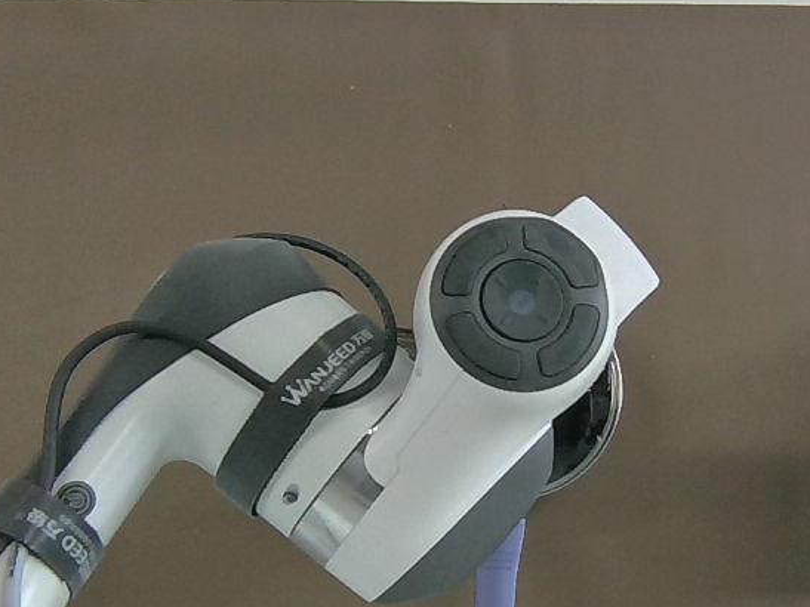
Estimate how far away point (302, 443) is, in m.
0.41
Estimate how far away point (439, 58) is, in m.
0.93
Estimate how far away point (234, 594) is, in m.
0.85
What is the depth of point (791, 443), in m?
0.88
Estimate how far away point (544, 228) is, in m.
0.40
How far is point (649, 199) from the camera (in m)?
0.91
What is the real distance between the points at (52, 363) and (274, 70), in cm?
32.7
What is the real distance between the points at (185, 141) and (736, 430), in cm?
54.9
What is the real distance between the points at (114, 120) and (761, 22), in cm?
59.2
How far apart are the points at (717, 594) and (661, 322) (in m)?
0.24
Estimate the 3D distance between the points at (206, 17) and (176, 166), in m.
0.14
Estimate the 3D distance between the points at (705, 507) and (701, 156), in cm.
31.5
